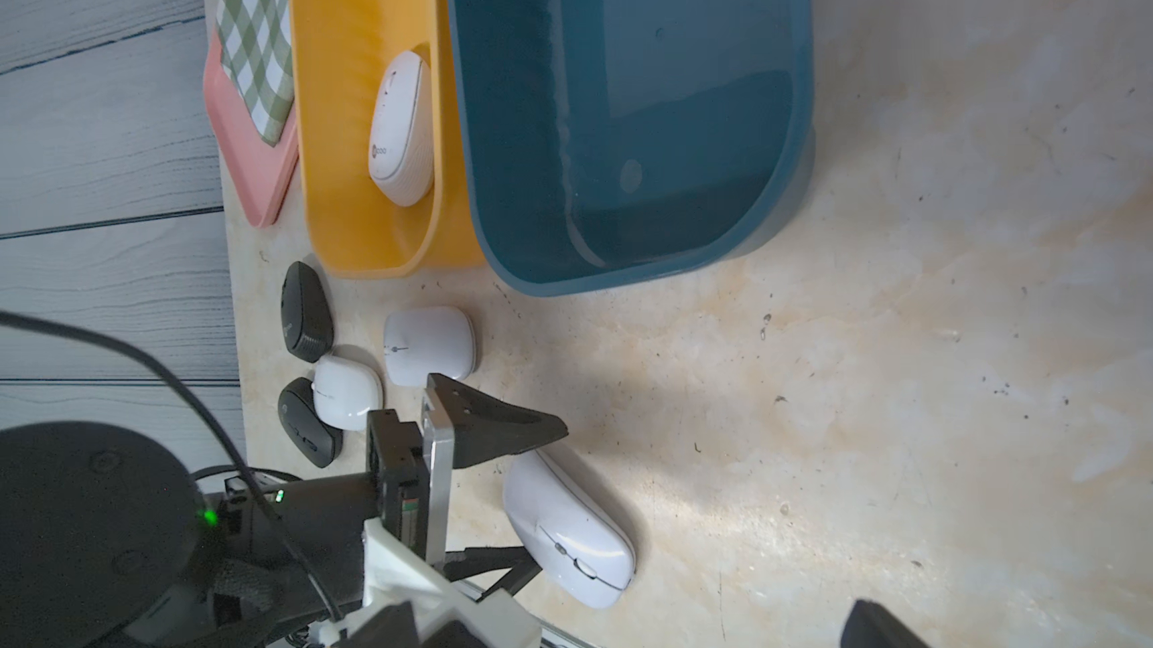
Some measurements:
Which way would a fan aimed from the white mouse near (578, 545) at the black mouse near (319, 440) push the air, left or right as seen by the camera? left
With depth measured from the camera, does `depth(the black mouse near (319, 440)) < depth(the white mouse near (578, 545))` hold? no
From the camera's perspective, is 'to the left of the black mouse near (319, 440)' a wrong description of where the white mouse near (578, 545) is? yes
A shout from the camera bounces off each object. Which of the black mouse near (319, 440) or the white mouse near (578, 545) sends its echo back quicker? the white mouse
